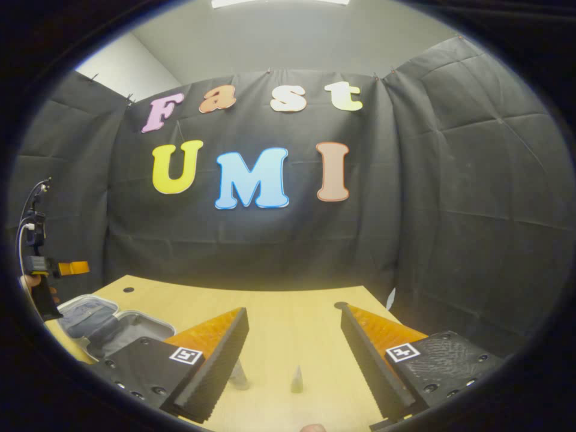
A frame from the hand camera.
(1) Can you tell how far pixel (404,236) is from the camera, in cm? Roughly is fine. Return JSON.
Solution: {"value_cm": 73}
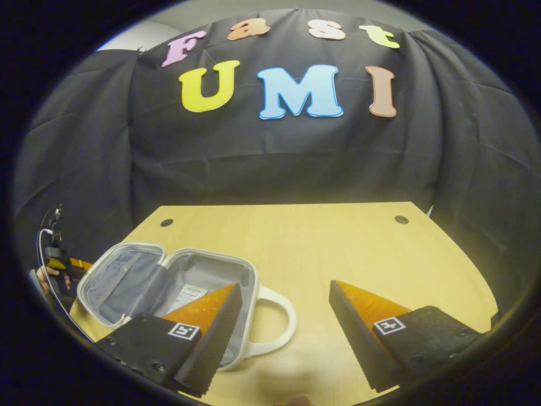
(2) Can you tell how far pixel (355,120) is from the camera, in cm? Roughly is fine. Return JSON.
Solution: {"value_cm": 58}
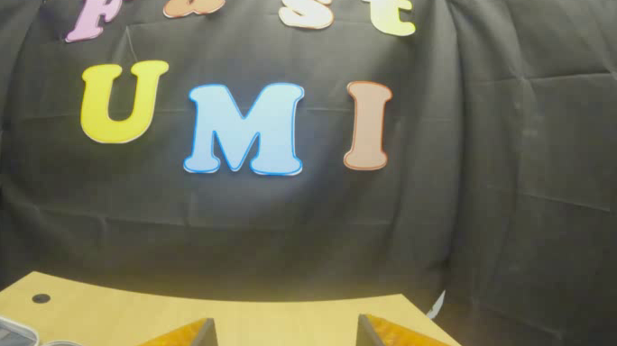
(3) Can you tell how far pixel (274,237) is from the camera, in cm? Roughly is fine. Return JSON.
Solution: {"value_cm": 76}
